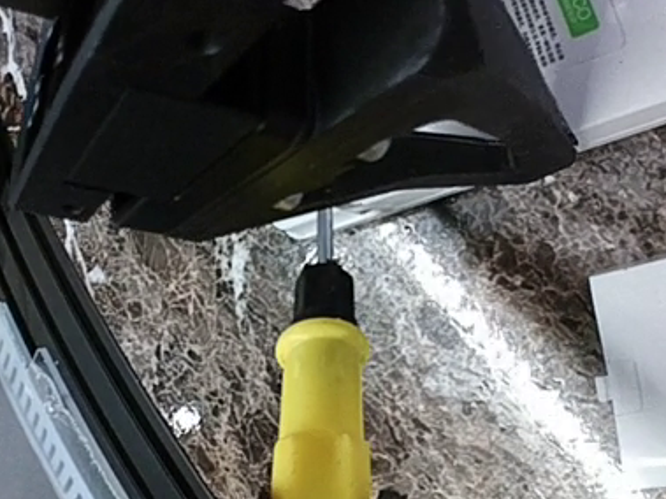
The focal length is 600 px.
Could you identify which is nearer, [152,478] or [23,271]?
[152,478]

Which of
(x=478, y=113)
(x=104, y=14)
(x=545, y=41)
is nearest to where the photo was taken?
(x=104, y=14)

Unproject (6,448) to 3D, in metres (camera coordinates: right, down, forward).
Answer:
(-0.216, 0.134, 0.345)

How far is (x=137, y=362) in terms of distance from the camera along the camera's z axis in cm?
24.8

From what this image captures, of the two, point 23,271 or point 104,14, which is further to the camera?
point 23,271

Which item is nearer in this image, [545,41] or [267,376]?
[545,41]

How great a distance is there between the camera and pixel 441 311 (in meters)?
0.16

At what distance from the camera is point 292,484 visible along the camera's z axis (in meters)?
0.09

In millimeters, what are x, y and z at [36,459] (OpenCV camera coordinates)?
(-178, 128, 318)

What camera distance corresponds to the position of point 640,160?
0.426 feet

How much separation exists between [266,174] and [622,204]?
96 mm

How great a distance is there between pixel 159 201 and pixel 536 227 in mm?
99

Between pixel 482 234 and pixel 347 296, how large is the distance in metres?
0.05

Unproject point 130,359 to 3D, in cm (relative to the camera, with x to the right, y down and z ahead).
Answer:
(-8.8, 4.9, 25.1)

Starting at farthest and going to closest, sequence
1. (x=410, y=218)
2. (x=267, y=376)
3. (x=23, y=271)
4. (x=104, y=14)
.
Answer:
(x=23, y=271) → (x=267, y=376) → (x=410, y=218) → (x=104, y=14)

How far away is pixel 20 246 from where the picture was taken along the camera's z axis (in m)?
0.31

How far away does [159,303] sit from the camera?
0.24 meters

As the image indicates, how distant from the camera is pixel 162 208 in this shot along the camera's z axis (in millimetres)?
87

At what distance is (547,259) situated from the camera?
0.477 feet

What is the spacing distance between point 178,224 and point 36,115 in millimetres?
28

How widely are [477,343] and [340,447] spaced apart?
73mm

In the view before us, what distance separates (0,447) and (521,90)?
40.4 centimetres

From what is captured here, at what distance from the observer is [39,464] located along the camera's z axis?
0.32 meters
